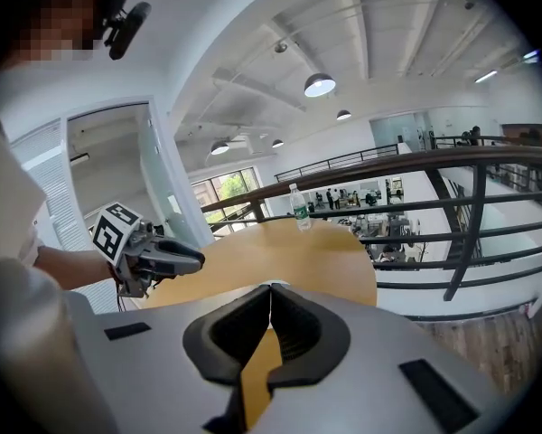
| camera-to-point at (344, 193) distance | 5.08 metres. |
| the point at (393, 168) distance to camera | 0.43 metres. |
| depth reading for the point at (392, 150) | 3.76 metres. |
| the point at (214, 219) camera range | 4.78 metres. |
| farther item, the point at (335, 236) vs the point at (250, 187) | The point at (250, 187). |
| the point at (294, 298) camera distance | 0.08 metres. |
